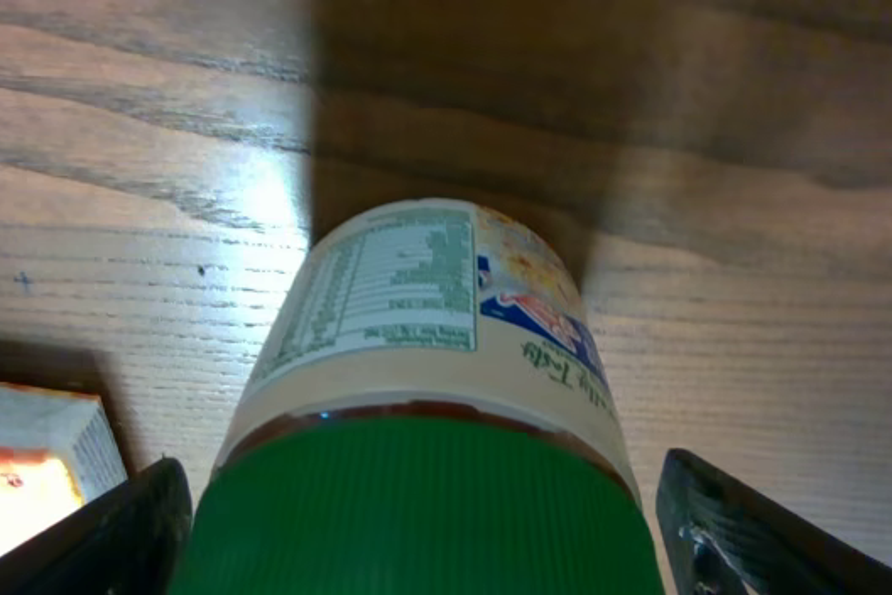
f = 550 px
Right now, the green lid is 4.0 cm from the gripper tips.
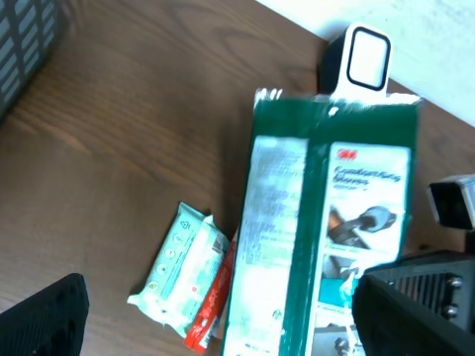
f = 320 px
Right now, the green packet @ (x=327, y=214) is 19.1 cm from the gripper tips.
